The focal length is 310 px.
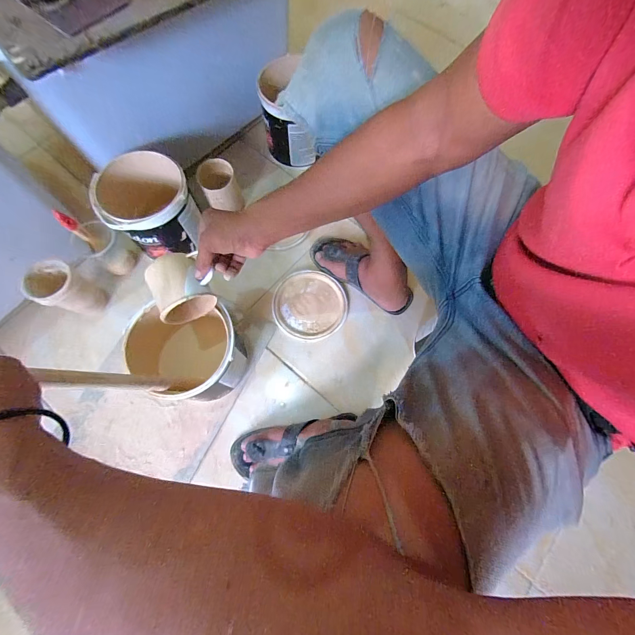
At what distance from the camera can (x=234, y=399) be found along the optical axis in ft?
2.201

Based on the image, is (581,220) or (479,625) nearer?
(479,625)

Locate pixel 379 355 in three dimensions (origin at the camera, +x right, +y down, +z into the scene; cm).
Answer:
(14.2, 8.7, 70.3)

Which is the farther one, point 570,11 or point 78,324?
point 78,324

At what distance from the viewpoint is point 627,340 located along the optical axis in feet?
0.638

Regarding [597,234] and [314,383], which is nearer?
[597,234]

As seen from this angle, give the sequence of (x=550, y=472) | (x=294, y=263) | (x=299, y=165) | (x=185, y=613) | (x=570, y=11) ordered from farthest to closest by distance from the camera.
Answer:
(x=299, y=165) → (x=294, y=263) → (x=550, y=472) → (x=570, y=11) → (x=185, y=613)

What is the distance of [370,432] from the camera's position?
0.235 metres

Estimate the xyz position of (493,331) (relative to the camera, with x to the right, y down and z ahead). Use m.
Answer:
(0.200, 0.015, 0.347)

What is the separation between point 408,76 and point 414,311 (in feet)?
1.546

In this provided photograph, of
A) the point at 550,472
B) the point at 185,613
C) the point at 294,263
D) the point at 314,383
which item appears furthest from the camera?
the point at 294,263

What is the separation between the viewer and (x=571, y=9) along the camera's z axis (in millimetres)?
185

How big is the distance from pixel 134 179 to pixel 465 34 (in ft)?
4.177

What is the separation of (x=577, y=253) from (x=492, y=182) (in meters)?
0.220

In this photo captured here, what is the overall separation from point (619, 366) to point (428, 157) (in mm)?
255

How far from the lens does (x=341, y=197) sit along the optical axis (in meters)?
0.373

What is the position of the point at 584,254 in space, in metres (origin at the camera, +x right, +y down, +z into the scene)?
(0.183, -0.043, 0.209)

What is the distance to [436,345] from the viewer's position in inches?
14.05

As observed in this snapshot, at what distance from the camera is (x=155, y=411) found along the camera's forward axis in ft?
2.097

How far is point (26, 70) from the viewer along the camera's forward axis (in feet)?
1.298

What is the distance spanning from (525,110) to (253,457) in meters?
0.643

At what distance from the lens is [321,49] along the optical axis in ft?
1.225

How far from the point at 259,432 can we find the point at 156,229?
1.555 feet
